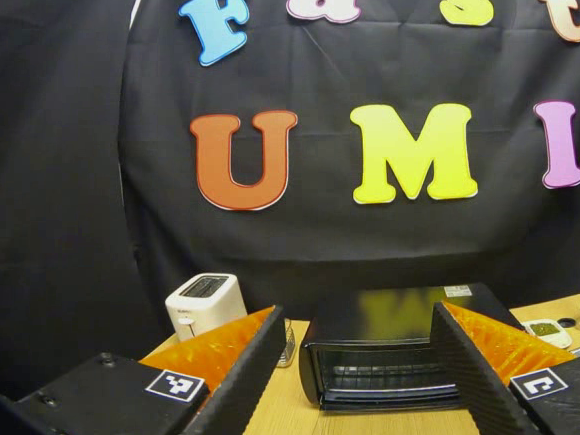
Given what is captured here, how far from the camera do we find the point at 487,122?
700 millimetres

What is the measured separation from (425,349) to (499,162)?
619 millimetres

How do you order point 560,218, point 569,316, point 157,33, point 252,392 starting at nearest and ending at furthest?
point 252,392, point 569,316, point 560,218, point 157,33

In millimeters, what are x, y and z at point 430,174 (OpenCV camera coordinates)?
(358, -121, 753)

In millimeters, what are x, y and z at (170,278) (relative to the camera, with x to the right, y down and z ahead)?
(-398, 234, 986)

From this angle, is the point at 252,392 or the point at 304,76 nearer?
the point at 252,392

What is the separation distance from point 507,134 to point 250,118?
28.44 inches

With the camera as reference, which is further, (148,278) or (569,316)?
(148,278)

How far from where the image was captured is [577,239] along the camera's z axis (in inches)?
26.27

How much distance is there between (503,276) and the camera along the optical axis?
738mm

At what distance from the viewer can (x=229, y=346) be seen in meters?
0.116

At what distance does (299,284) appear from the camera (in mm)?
856

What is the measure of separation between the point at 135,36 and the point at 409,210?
1.065 meters

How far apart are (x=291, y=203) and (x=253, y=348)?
0.728m

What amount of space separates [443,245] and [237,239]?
0.553m

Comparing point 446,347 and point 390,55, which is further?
point 390,55

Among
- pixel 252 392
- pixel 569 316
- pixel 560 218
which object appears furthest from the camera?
pixel 560 218

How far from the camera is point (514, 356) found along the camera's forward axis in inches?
3.17

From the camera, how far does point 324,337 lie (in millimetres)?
441

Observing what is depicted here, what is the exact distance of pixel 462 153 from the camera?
28.58 inches

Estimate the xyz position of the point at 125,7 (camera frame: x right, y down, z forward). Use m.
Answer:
(-0.607, -0.721, 0.729)

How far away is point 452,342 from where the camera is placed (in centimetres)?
11.0

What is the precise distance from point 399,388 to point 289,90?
2.757ft
